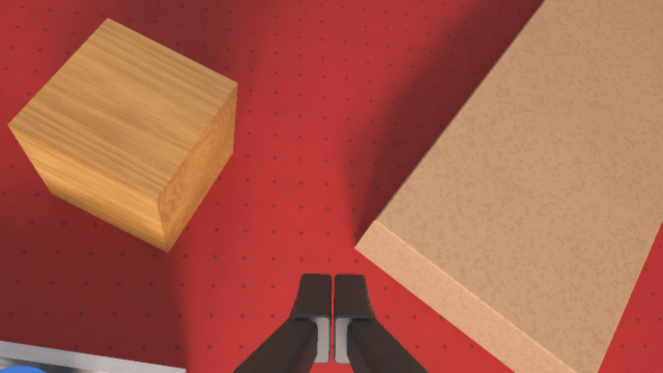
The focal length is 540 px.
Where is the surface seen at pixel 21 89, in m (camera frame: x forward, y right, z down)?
(0.277, -0.159, -0.050)

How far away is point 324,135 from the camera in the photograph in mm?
302

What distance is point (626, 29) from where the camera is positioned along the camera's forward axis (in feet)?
1.08

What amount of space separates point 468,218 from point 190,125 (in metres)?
0.13

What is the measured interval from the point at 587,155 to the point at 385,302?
130 mm

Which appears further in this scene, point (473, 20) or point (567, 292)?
point (473, 20)

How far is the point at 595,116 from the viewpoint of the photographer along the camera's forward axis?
294mm

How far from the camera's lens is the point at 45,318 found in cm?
23.4

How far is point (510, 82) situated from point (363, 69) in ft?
0.28

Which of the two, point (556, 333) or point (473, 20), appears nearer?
point (556, 333)

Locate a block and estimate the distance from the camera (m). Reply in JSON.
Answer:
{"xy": [131, 133], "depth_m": 0.211}

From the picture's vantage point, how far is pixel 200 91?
22.5cm

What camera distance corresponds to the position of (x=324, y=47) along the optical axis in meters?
0.33

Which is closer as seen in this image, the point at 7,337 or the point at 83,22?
the point at 7,337

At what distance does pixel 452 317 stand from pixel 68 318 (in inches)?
6.92

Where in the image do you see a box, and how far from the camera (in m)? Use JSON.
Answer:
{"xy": [541, 190], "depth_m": 0.266}

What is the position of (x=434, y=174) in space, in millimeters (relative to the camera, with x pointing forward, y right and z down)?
(258, 49, -6)

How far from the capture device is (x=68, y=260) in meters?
0.25

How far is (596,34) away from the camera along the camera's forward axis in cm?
32.3
